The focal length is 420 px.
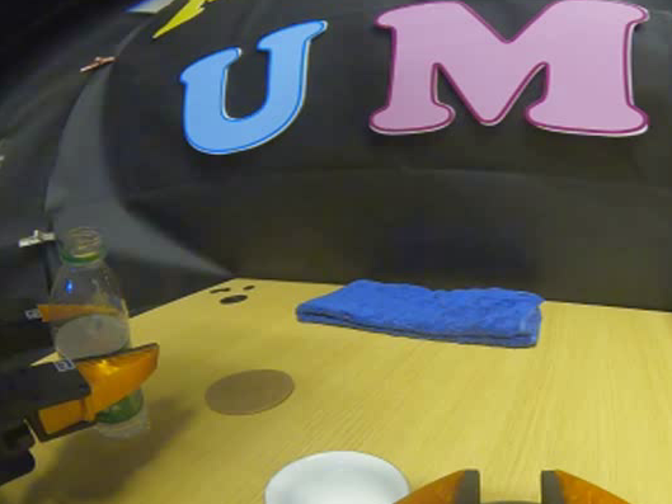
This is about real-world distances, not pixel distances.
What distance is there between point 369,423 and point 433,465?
8.1cm

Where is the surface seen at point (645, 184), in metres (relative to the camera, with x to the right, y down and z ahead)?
(0.390, -0.130, 0.446)

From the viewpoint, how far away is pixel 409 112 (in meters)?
0.579

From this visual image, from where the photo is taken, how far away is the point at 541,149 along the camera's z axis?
506 mm

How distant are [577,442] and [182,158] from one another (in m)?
0.889

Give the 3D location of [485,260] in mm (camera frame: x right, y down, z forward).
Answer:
(227, 11, 613)

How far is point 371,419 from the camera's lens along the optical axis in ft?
1.087

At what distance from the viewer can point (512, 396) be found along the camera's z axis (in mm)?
333

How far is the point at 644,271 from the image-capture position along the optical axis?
48.6 cm

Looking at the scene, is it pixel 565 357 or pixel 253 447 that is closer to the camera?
pixel 253 447

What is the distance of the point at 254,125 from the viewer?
2.368 ft

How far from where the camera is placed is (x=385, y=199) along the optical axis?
0.659m

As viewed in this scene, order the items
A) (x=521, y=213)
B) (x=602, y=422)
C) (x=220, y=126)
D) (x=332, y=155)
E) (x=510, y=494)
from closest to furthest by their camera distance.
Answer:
(x=510, y=494)
(x=602, y=422)
(x=521, y=213)
(x=332, y=155)
(x=220, y=126)

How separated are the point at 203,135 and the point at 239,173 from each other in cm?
13.4

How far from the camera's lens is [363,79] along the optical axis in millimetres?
594

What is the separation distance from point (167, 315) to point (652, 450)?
0.769 m

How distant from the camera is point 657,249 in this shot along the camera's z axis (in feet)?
1.528

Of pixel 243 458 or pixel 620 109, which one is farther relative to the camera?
pixel 620 109

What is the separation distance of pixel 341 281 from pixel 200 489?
1.784ft

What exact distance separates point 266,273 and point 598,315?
2.069ft

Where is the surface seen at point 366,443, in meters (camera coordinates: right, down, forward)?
(0.017, 0.166, 0.296)

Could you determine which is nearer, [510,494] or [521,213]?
[510,494]

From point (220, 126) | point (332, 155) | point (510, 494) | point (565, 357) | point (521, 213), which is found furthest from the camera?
point (220, 126)
